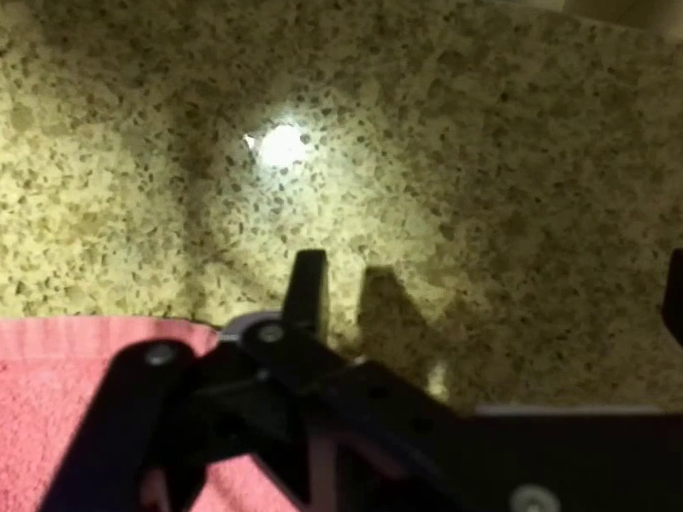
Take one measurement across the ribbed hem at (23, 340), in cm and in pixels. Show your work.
Physical size ≈ 1.3 cm
Edge pixels: (21, 319), (25, 360)
Size in pixels = √((25 - 21)² + (360 - 319)²) = 41 px
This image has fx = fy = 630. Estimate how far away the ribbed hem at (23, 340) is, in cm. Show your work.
Distance = focal length × physical size / size in pixels = 630 × 1.3 / 41 = 20.0 cm
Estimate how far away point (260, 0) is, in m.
0.20
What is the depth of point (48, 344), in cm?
19.1
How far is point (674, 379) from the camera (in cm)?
19.0
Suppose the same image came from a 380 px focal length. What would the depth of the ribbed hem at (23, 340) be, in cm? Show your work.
Distance = focal length × physical size / size in pixels = 380 × 1.3 / 41 = 12.0 cm
